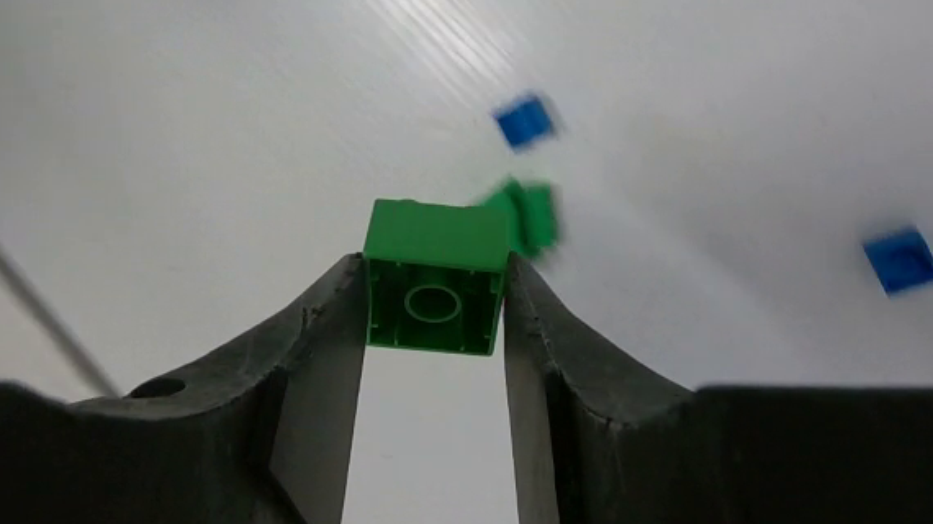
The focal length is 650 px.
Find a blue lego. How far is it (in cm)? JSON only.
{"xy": [901, 257], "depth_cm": 19.7}
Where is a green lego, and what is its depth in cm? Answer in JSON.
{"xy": [436, 257], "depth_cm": 14.1}
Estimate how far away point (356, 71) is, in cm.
26.1
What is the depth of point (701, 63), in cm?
21.0
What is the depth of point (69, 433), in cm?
4.1
